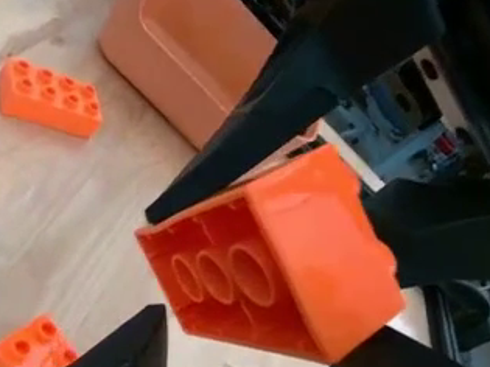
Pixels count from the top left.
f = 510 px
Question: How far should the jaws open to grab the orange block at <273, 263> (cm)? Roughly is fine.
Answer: approx. 3 centimeters

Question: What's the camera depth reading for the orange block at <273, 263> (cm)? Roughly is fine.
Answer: approx. 9 centimeters

